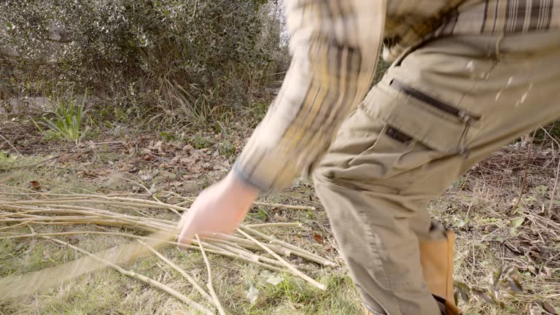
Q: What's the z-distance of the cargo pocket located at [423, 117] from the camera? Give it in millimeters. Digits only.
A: 855
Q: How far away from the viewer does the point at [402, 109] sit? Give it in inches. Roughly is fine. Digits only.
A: 34
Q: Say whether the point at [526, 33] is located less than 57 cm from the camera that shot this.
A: no
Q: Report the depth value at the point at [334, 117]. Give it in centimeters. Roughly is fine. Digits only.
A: 81
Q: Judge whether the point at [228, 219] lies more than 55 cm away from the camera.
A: yes
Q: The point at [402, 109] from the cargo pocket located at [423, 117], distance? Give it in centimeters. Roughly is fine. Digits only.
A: 4
